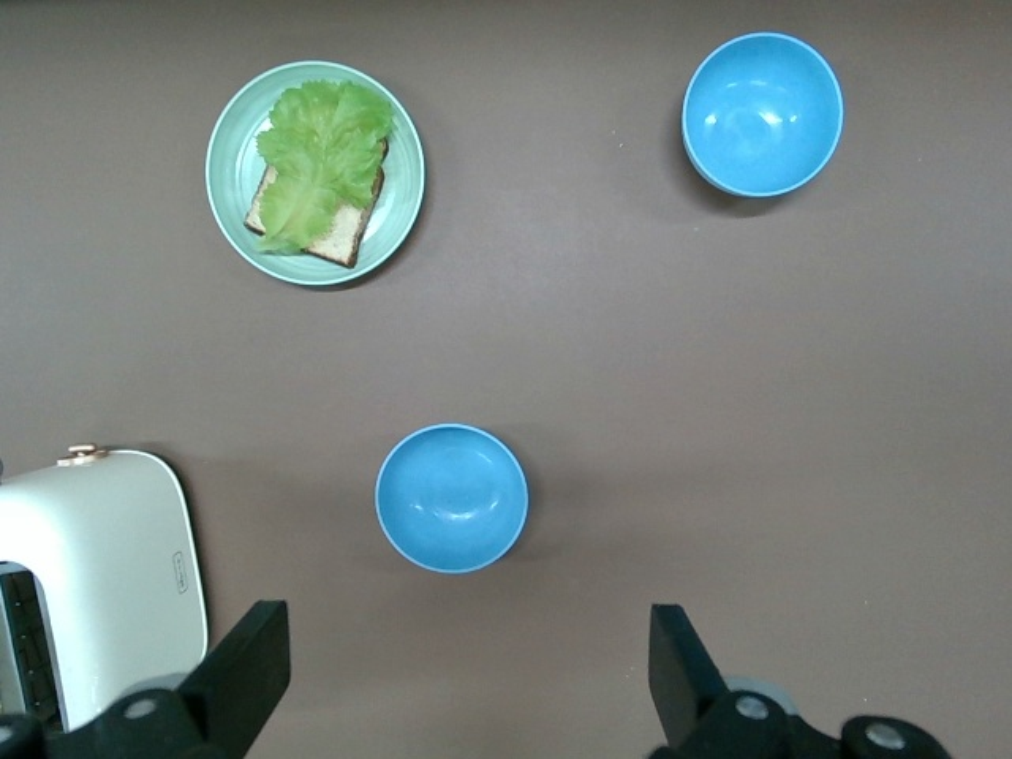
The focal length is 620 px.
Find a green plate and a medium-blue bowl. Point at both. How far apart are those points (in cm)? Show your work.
Green plate: at (233, 169), depth: about 55.9 cm
Medium-blue bowl: at (764, 98), depth: about 54.7 cm
Offset in the image plane: about 48.7 cm
Depth offset = 55.9 - 54.7 = 1.2 cm
Total distance = sqrt(offset in the image plane^2 + depth offset^2) = sqrt(48.7^2 + 1.2^2) = 48.7 cm
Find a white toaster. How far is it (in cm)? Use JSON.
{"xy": [103, 615], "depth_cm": 46.1}
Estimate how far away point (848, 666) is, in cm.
59.5
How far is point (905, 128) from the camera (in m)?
0.555
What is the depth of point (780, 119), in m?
0.548
